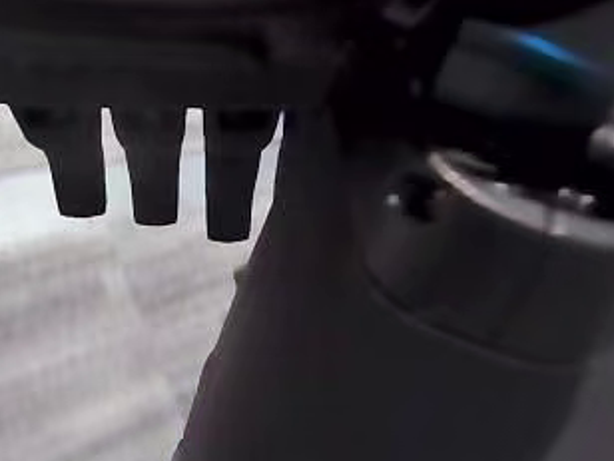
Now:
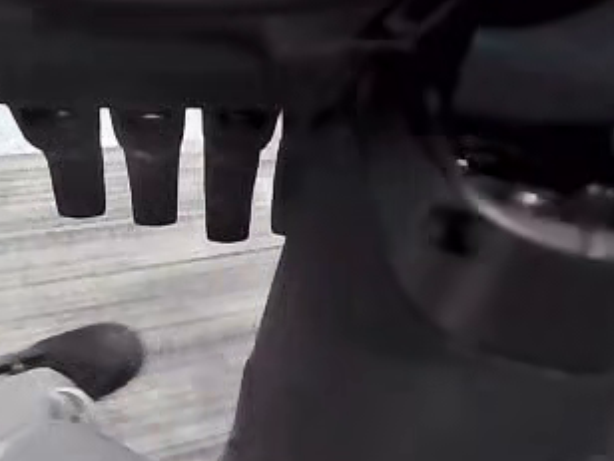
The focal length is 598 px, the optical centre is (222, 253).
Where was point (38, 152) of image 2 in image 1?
moved
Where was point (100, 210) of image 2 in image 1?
on the gripper
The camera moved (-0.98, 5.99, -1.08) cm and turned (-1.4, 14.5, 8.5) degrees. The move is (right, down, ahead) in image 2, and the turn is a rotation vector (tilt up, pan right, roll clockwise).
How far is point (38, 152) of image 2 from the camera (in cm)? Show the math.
In image 1: it moved, so can't triangulate
Depth ≈ 6.2 cm
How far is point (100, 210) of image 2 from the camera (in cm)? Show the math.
In image 1: it moves with the camera, so can't triangulate
Depth ≈ 7.2 cm
